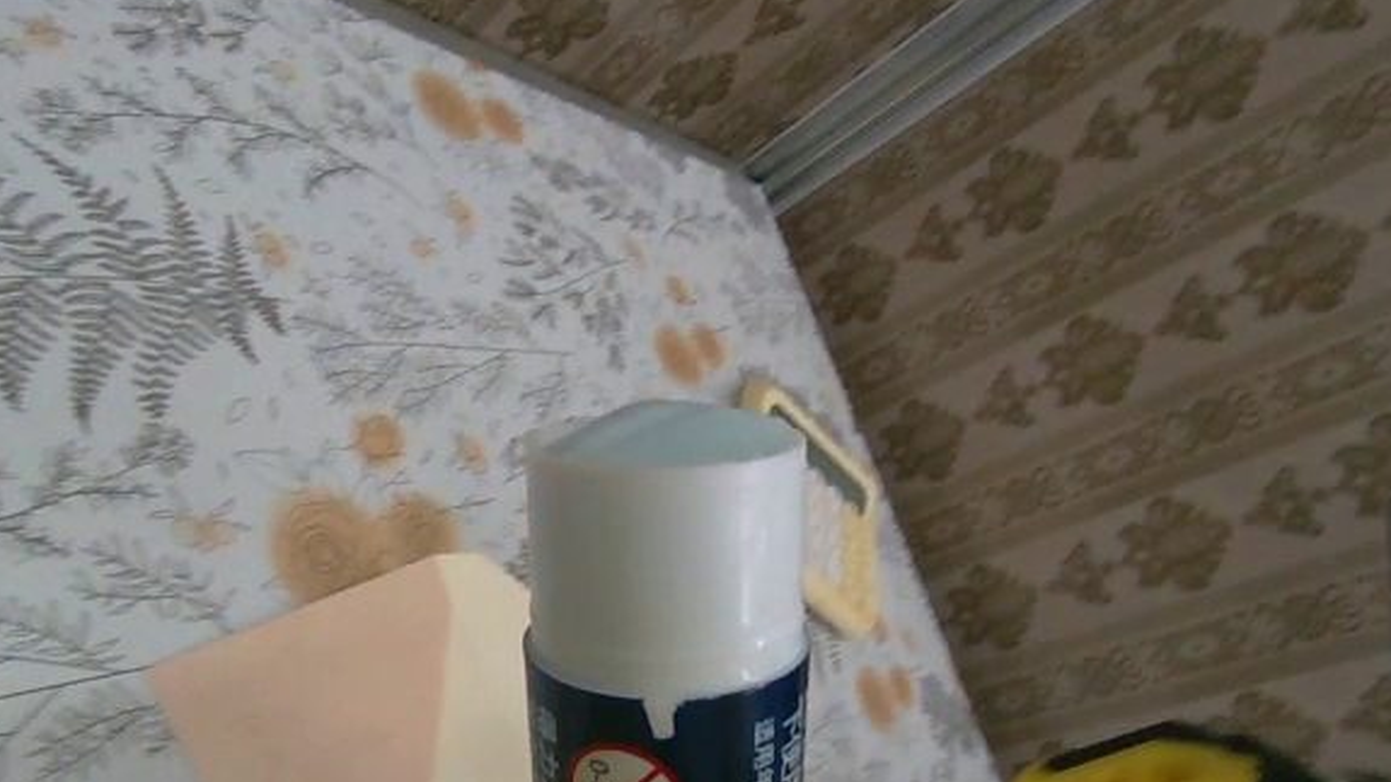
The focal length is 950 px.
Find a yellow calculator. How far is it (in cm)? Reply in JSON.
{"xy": [840, 490], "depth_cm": 59.2}
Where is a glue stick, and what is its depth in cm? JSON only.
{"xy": [668, 502], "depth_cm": 6.8}
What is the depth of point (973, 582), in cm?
73.3
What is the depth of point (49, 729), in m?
0.240
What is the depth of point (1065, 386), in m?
0.686
